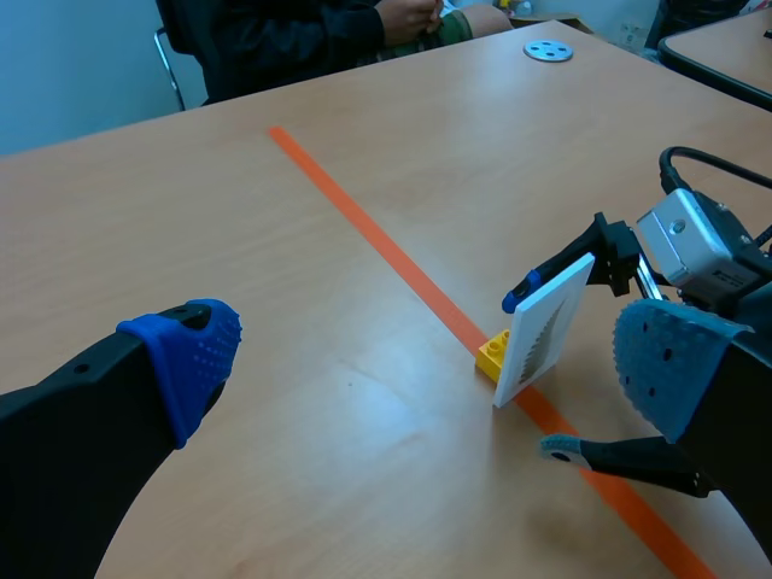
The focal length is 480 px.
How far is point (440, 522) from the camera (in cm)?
27.4
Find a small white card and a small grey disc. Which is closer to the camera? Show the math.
Small white card: at (543, 319), depth ≈ 27.2 cm
Small grey disc: at (550, 51), depth ≈ 68.7 cm
Comparison: 27.2 < 68.7
Closer: small white card
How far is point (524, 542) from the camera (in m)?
0.267
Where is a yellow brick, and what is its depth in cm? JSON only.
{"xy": [489, 361], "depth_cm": 32.9}
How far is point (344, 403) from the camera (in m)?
0.322
